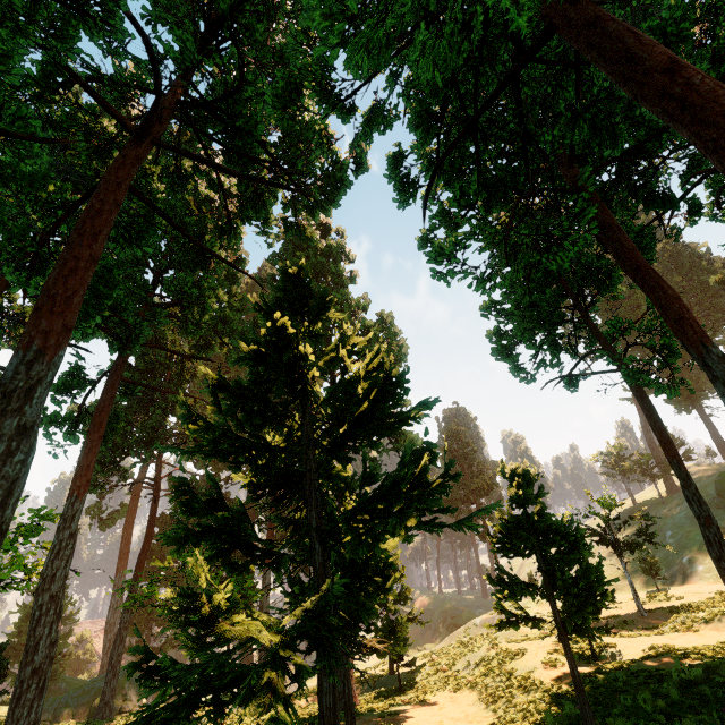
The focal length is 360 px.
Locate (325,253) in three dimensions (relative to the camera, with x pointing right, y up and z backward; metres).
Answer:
(-2.42, 7.17, -23.78)

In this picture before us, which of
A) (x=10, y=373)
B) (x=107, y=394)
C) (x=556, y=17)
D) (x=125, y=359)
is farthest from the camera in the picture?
(x=125, y=359)

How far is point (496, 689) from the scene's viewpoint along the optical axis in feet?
46.6

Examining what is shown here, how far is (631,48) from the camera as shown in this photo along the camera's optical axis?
408cm

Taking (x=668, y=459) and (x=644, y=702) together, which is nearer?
(x=644, y=702)

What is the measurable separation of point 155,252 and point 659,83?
21629mm

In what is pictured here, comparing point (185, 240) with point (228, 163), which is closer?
point (228, 163)

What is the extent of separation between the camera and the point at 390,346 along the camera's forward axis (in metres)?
20.2

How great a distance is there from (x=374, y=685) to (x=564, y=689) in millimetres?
16966

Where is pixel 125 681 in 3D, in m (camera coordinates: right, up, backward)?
(-20.17, -27.11, -30.81)

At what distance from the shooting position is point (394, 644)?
13.0 meters

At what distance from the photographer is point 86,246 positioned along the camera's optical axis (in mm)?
8227

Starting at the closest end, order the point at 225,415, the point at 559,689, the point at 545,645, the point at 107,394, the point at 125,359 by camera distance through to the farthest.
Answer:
the point at 225,415 < the point at 559,689 < the point at 545,645 < the point at 107,394 < the point at 125,359

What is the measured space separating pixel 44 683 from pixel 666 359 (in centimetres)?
2497

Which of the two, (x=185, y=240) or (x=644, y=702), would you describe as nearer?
(x=644, y=702)

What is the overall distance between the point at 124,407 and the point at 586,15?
31838 millimetres

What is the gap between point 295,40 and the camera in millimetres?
8305

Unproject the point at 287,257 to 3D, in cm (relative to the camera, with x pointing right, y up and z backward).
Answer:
(-511, 710, -2458)

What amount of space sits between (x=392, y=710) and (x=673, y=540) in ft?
133

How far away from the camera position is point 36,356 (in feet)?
21.0

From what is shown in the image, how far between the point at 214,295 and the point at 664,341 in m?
21.6

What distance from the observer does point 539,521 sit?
10.3 metres

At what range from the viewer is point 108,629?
4012 cm
